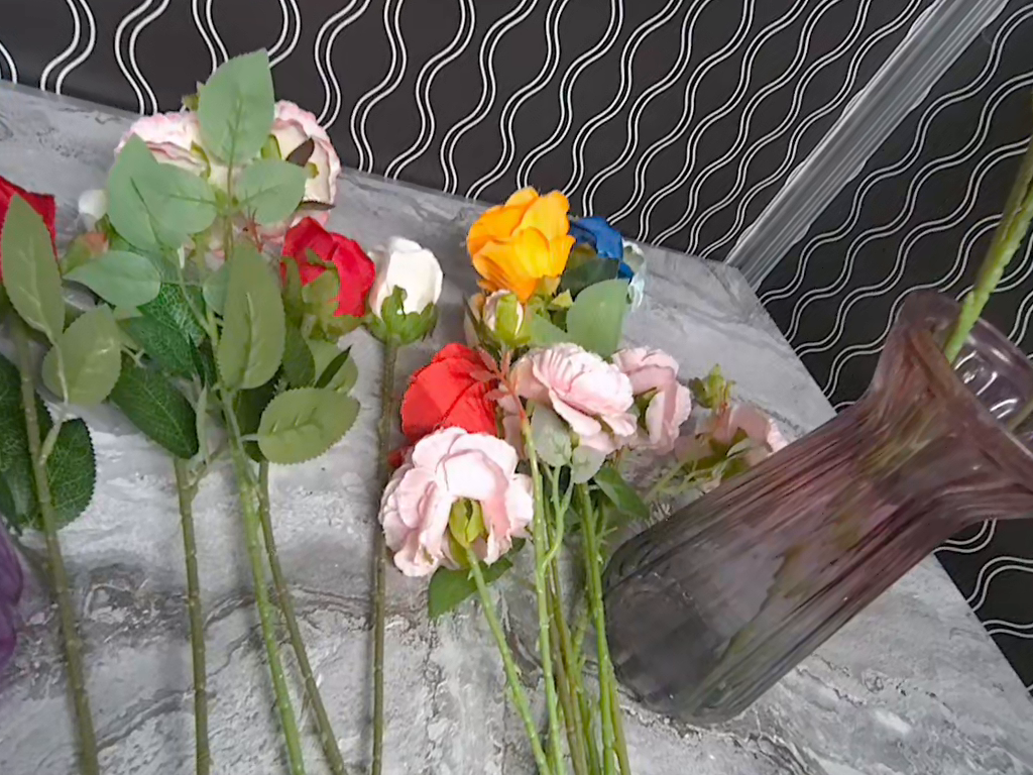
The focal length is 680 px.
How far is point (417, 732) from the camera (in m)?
0.301
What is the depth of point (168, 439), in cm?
29.4
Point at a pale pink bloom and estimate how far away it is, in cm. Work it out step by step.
Position in the image: (559, 377)
Edges: (531, 353), (634, 434)
Size in the image = sqrt((634 - 531)^2 + (434 - 353)^2) = 131 px
Real size ≈ 6.7 cm
Depth = focal length * real size / size in the image = 680 * 6.7 / 131 = 34.8 cm
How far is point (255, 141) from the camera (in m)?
0.360
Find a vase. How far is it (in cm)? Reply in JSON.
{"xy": [734, 583], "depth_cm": 31.3}
